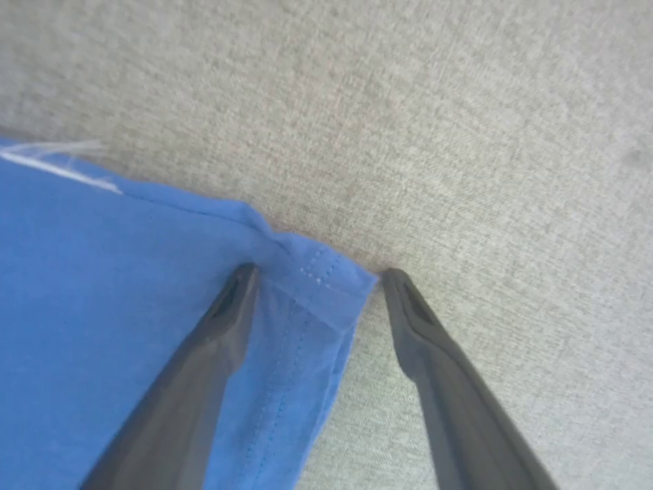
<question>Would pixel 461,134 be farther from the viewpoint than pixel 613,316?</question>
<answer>no</answer>
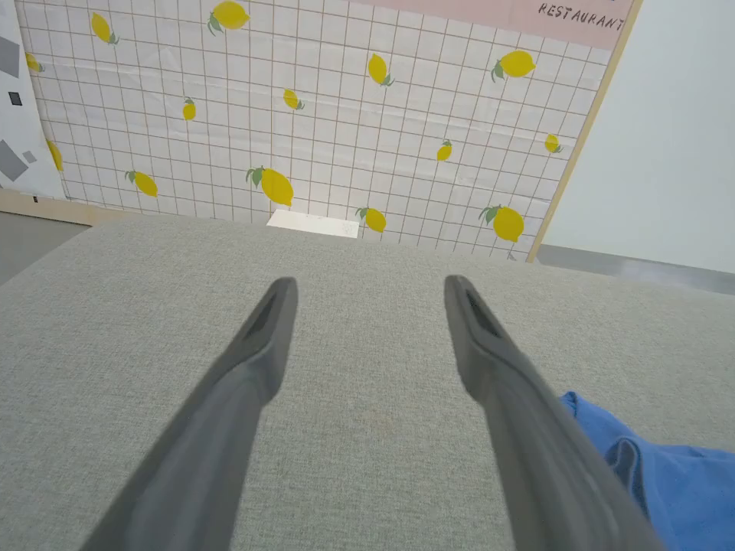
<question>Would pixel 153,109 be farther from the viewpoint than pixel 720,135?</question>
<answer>no</answer>
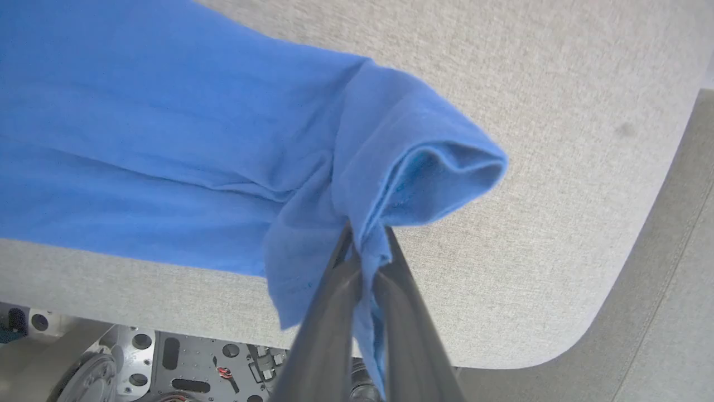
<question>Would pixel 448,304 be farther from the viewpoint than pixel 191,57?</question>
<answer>yes</answer>
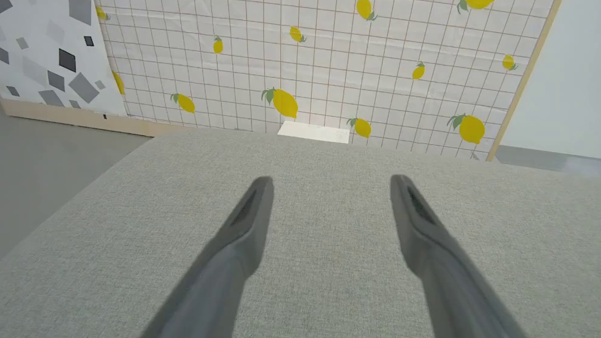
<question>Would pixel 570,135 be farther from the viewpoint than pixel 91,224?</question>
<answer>yes</answer>
